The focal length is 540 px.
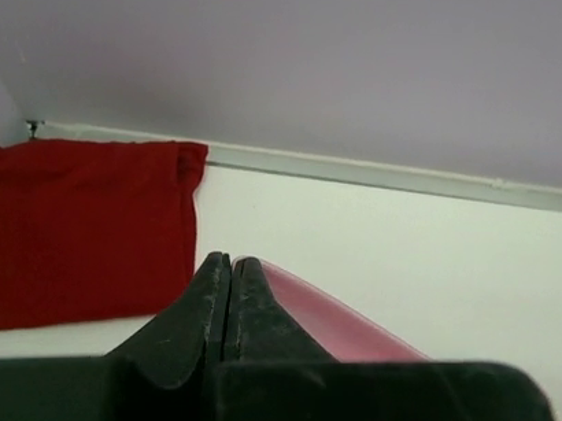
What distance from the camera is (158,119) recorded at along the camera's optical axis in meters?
0.66

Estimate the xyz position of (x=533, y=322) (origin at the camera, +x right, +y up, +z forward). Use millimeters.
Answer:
(267, -119, 576)

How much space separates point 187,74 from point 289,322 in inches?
21.06

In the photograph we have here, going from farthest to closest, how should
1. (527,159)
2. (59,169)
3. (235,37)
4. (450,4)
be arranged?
(527,159) → (59,169) → (235,37) → (450,4)

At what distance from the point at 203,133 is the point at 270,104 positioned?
10.8cm

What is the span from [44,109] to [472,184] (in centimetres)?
54.8

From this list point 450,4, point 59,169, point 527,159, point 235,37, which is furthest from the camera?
point 527,159

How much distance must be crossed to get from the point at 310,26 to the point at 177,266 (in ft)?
0.91

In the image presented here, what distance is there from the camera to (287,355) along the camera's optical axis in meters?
0.08

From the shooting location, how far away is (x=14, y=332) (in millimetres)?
538

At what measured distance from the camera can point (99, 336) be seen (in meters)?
0.54

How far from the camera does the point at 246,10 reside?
19.96 inches

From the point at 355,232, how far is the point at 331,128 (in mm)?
125

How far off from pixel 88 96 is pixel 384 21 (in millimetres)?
362

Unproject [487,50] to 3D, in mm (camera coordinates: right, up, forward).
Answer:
(195, 152, 512)

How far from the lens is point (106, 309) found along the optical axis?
0.54 metres

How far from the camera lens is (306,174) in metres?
0.66

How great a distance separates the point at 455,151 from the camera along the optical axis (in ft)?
2.11

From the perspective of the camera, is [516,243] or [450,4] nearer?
[450,4]

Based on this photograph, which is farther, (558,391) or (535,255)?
(535,255)

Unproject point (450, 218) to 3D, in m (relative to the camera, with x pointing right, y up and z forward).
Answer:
(0.198, -0.010, 0.637)

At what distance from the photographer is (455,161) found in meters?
0.66

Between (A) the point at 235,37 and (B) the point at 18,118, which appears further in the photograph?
(B) the point at 18,118
